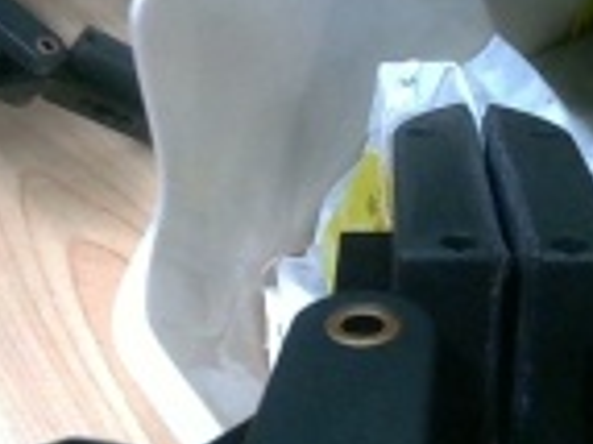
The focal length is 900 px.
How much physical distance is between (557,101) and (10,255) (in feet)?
0.464

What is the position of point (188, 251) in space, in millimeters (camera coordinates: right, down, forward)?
(-18, 5, 161)

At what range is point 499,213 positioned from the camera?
0.091m

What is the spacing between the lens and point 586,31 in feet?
0.617

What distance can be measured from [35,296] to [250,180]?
91 millimetres

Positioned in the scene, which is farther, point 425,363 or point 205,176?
point 205,176

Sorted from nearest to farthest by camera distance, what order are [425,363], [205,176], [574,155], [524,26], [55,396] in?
1. [425,363]
2. [574,155]
3. [205,176]
4. [524,26]
5. [55,396]

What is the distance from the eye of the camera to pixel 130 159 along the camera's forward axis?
24.9 centimetres

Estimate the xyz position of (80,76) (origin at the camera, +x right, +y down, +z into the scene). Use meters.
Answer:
(-0.050, -0.035, 0.216)

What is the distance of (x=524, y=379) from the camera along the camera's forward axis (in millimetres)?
80

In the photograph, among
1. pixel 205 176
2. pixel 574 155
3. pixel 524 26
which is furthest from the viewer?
pixel 524 26

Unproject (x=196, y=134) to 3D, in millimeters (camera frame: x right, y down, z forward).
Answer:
(-15, -14, 144)

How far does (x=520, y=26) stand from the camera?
6.93 inches

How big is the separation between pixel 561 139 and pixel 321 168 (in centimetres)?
7.1

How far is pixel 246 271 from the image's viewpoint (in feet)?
0.576

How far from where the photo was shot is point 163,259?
157 millimetres

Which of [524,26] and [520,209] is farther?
[524,26]

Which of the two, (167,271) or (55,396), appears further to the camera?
(55,396)

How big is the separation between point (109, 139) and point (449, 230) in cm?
18.5

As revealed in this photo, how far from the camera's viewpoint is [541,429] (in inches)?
3.18

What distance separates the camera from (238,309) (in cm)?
17.8

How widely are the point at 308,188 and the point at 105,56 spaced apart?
75 millimetres
